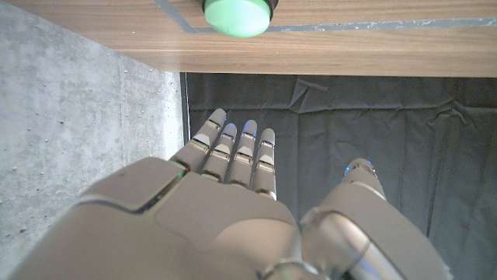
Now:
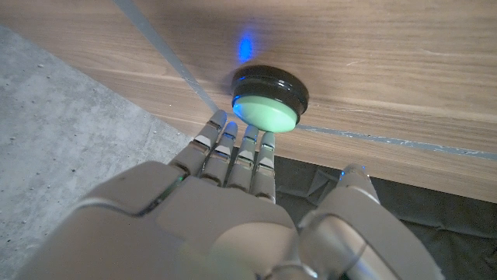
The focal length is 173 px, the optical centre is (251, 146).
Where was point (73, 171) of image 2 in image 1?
[61, 123]
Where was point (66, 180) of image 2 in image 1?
[59, 133]
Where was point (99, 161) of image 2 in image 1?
[82, 110]
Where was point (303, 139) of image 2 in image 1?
[279, 45]
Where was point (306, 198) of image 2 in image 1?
[289, 109]
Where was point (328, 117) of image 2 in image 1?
[300, 10]
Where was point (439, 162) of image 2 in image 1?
[401, 41]
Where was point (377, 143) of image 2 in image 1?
[347, 32]
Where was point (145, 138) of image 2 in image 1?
[118, 80]
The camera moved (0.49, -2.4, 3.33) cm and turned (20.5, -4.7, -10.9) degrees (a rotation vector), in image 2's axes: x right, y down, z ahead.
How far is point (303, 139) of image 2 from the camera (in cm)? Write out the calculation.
Match in image 1: (279, 45)
Lens distortion: small, but non-square pixels can throw off triangulation
Depth by eye ≈ 30.8 cm
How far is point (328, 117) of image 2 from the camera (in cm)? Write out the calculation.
Match in image 1: (300, 10)
Lens distortion: small, but non-square pixels can throw off triangulation
Depth by eye ≈ 21.0 cm
